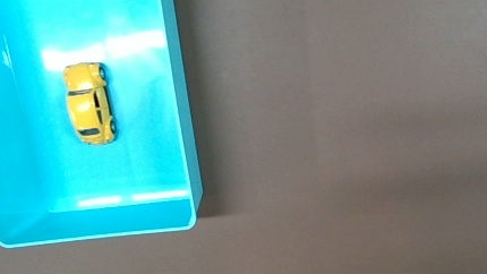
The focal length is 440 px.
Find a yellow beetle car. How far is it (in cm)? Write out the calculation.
Location: (88, 106)
Edges: (81, 64), (96, 144)
Span in the image = √((96 - 81)² + (144 - 64)²) = 81 px
Real span ≈ 10.1 cm
Distance from the camera = focal length · real span / span in the image = 440 · 10.1 / 81 = 54.9 cm
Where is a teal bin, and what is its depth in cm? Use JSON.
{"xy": [25, 11], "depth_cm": 54.7}
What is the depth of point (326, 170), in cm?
61.3
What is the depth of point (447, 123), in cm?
60.4
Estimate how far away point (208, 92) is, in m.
0.581
